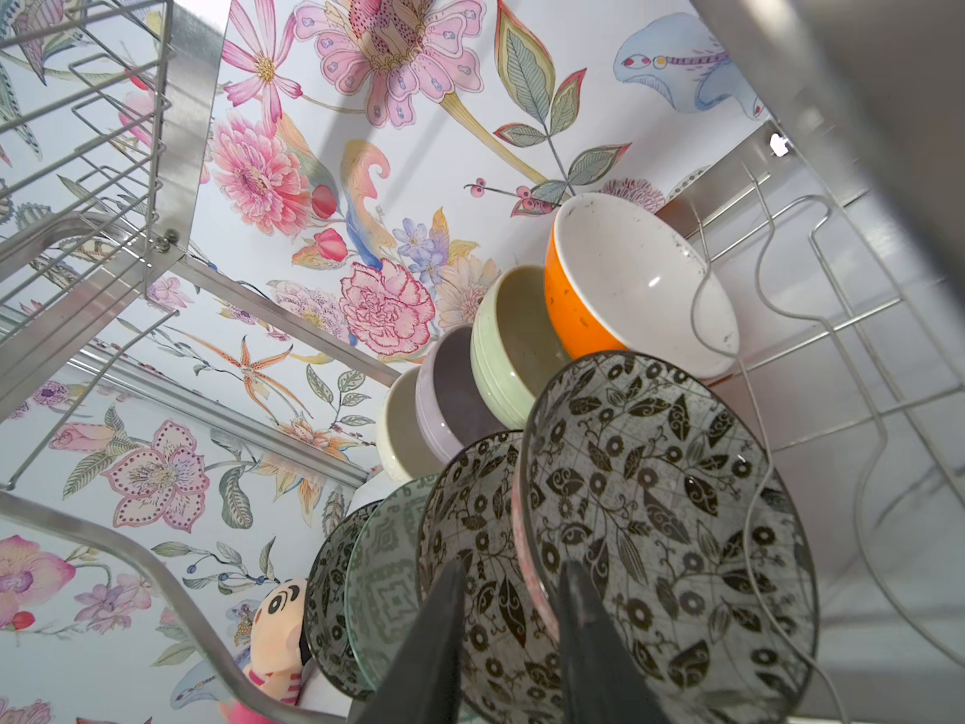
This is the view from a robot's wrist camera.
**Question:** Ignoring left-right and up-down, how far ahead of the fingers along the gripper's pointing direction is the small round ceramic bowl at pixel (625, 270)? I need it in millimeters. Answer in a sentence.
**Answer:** In the pointing direction, the distance still to close between the jaws and the small round ceramic bowl at pixel (625, 270) is 178 mm.

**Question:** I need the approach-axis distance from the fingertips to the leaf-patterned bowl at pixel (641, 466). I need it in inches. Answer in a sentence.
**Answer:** In the pointing direction, the distance still to close between the jaws and the leaf-patterned bowl at pixel (641, 466) is 3 in.

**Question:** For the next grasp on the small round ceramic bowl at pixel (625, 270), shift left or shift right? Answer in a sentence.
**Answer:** In this image, the small round ceramic bowl at pixel (625, 270) sits on the gripper's right.

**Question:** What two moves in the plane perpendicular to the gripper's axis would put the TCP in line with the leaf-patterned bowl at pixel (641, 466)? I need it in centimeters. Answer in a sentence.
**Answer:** Aligning the claw with the leaf-patterned bowl at pixel (641, 466) in the gripper's own frame takes 6 cm right and 4 cm down.

